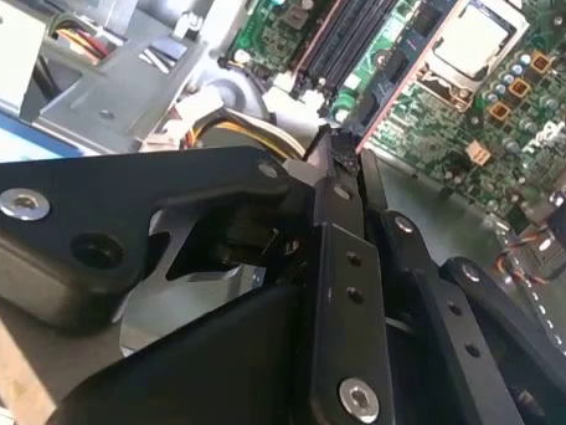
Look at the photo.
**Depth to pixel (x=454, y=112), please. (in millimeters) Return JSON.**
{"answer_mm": 307}

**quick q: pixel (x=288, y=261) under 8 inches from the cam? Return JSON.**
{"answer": true}

